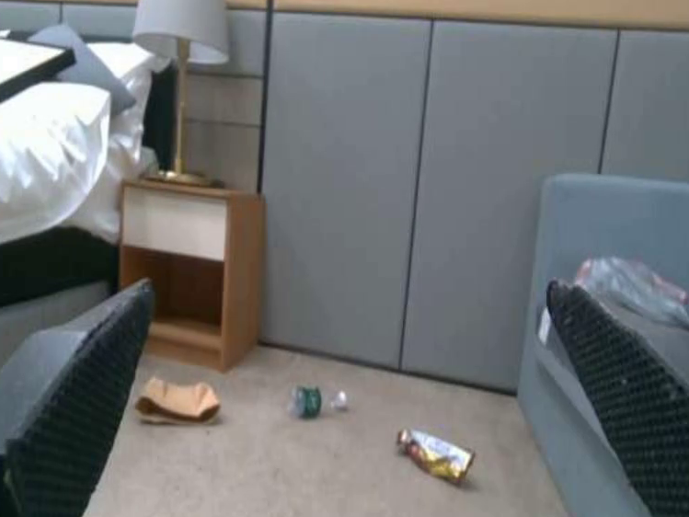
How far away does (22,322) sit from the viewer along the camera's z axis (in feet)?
3.382

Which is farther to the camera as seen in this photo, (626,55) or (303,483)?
(626,55)

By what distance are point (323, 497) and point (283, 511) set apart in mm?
94

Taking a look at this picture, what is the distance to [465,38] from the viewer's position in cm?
153.0

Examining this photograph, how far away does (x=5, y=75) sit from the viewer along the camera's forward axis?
105.6 centimetres

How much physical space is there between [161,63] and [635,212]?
5.204ft

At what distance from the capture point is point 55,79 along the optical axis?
1.157m

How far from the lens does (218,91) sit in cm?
166.5

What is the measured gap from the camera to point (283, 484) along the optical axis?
92.5cm

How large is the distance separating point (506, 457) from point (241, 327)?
2.966ft

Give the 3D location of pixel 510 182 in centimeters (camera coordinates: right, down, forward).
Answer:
(55.3, -19.1, 155.9)

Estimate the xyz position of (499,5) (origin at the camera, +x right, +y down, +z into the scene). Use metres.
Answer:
(0.500, -0.618, 1.512)

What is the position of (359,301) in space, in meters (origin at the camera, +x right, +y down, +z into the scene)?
(0.048, 0.122, 1.695)

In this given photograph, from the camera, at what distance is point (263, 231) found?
67.03 inches

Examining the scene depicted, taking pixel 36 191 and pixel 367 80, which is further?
pixel 367 80

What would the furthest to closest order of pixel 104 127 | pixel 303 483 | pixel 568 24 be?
pixel 568 24 > pixel 104 127 > pixel 303 483

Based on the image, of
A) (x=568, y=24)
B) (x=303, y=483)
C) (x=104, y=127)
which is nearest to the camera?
(x=303, y=483)

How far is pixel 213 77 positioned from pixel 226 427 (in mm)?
1016

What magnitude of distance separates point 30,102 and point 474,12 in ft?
4.362

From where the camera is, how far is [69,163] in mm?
1090

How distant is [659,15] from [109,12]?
73.98 inches

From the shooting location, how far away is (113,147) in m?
1.377

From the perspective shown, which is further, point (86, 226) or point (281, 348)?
point (281, 348)
